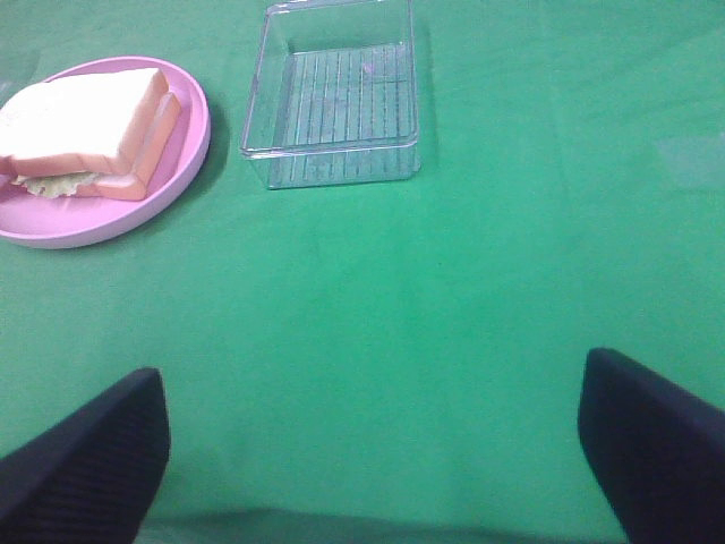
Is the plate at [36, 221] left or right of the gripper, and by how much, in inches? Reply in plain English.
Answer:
Close to 9.7 in left.
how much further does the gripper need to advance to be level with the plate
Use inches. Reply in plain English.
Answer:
13.0 in.
